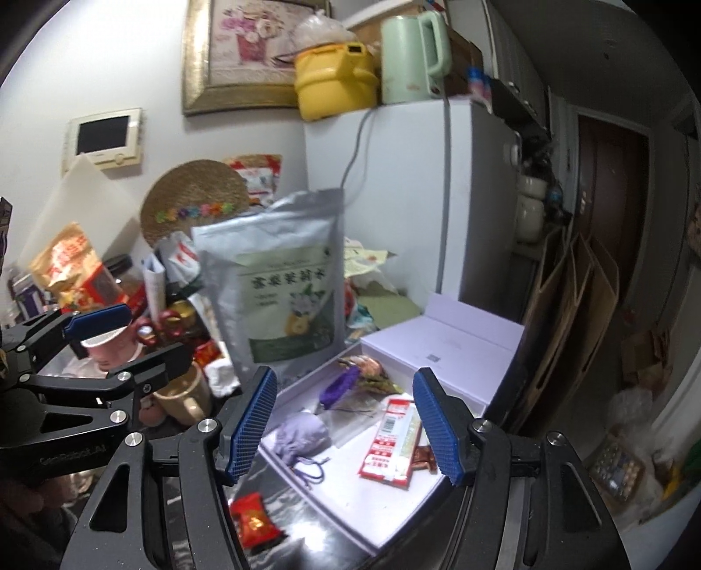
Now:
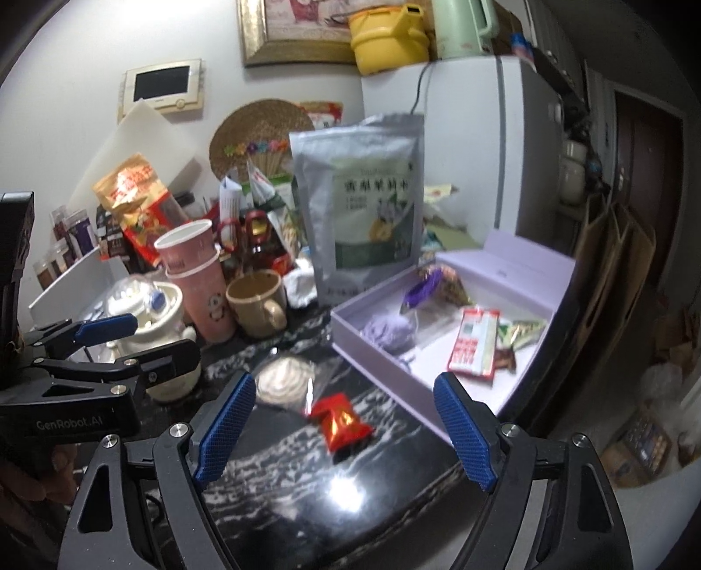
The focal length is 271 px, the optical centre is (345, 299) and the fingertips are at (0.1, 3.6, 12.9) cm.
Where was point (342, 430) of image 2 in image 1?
[253, 532]
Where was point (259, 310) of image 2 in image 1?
[182, 405]
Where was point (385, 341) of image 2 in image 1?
[296, 446]
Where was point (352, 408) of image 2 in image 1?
[266, 507]
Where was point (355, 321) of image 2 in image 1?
[272, 419]
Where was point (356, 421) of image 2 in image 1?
[267, 523]
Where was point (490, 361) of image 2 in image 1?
[407, 464]
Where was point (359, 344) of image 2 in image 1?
[268, 452]
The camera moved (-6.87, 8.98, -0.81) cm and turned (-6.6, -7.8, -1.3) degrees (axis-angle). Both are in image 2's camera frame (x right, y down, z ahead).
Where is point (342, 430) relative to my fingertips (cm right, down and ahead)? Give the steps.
Same point in image 1: (253, 532)
Lens distortion: too large to triangulate
Estimated depth ≈ 23.1 cm
Right of the camera ≈ -0.3 cm
Down from the camera ≈ 12.2 cm
From the fingertips = (right, down, depth) − fingertips = (-0.3, 12.2, 23.1) − (0.1, 3.6, 12.9) = (-0.4, 8.6, 10.2) cm
Is that point where the fingertips would close? no
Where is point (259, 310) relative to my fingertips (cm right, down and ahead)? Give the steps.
Same point in image 1: (182, 405)
Lens distortion: too large to triangulate
Estimated depth ≈ 35.1 cm
Right of the camera ≈ -11.5 cm
Down from the camera ≈ 1.5 cm
From the fingertips = (right, down, depth) − fingertips = (-11.5, 1.5, 35.1) − (0.1, 3.6, 12.9) = (-11.6, -2.1, 22.2) cm
Is that point where the fingertips would close? no
